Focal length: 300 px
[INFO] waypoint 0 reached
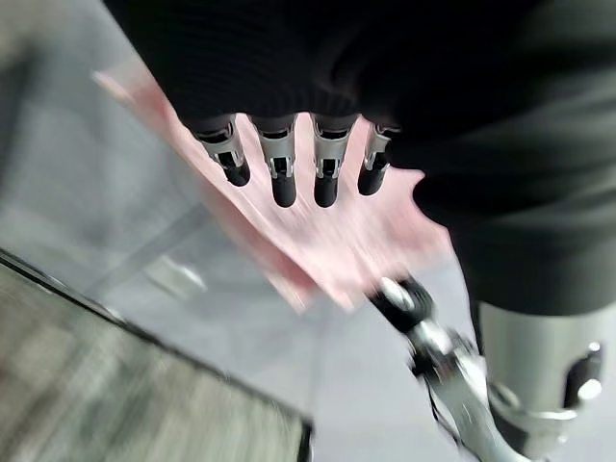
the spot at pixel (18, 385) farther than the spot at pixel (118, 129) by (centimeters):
22.1
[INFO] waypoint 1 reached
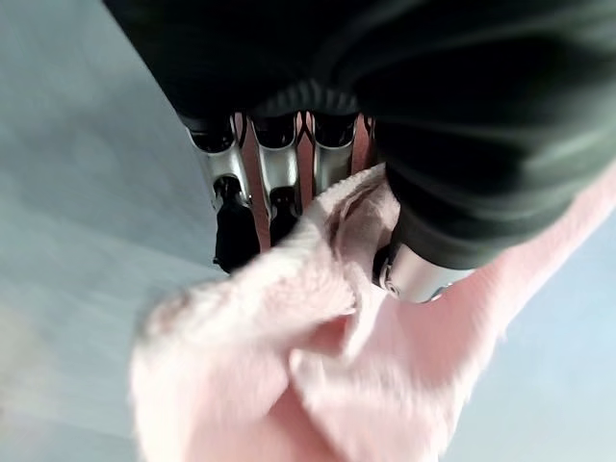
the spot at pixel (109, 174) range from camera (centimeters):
29.6
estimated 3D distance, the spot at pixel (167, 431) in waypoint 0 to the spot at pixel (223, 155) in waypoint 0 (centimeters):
93.8
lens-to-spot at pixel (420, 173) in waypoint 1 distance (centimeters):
6.7
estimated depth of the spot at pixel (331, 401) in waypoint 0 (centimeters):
100.4
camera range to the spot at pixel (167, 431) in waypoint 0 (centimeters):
81.8
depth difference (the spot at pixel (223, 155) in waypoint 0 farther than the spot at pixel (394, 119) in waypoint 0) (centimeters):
7.3
